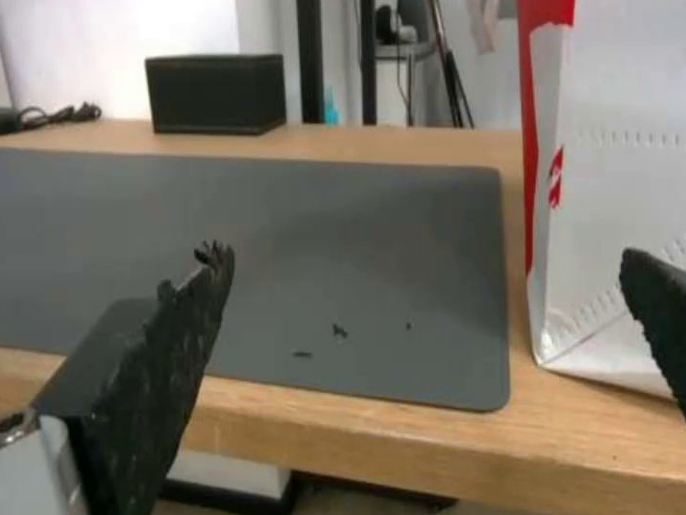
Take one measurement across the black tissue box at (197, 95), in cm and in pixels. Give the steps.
True size ≈ 22.7 cm
Edges: (150, 95), (284, 95)
Size in the image = 284 - 150 = 134 px
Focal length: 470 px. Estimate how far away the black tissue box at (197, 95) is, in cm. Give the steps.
Depth = focal length * true size / size in the image = 470 * 22.7 / 134 = 79.6 cm
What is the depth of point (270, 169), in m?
0.62
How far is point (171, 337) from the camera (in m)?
0.10
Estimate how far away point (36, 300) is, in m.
0.34
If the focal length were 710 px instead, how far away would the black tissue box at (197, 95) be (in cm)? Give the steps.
Depth = focal length * true size / size in the image = 710 * 22.7 / 134 = 120.3 cm
